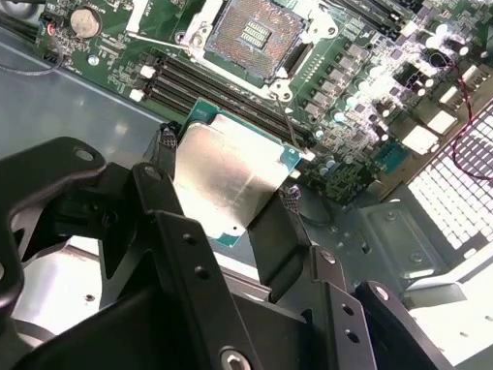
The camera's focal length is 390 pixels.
Tell me how wide the chip near (x=256, y=32) is. (Unit: inches) A rough figure will do. Digits only.
2
